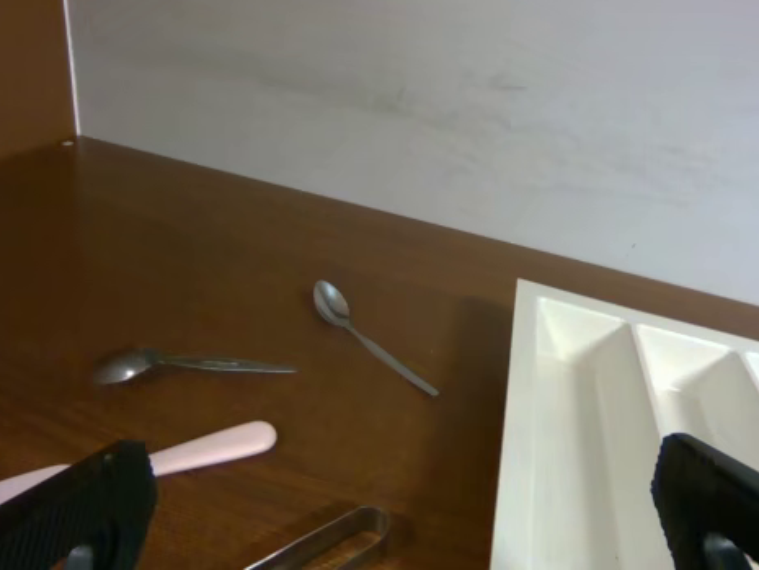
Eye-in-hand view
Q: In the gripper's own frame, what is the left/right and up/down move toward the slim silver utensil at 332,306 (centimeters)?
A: left: 6.2, down: 13.8
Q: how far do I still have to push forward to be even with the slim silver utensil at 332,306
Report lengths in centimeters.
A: 30.5
